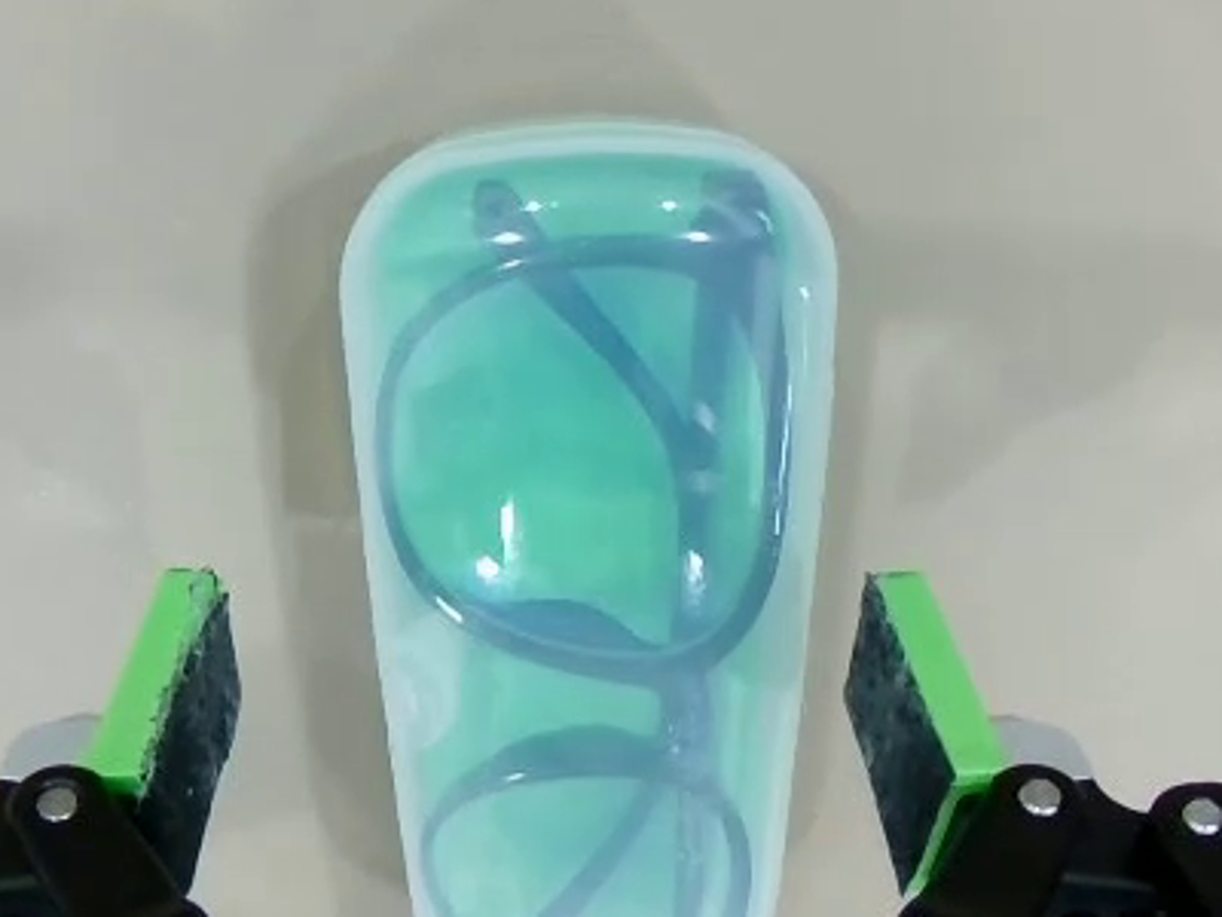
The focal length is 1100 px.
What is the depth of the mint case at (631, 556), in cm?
14.7
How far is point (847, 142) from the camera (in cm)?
14.9
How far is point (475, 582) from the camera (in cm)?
14.1
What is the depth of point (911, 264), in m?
0.15
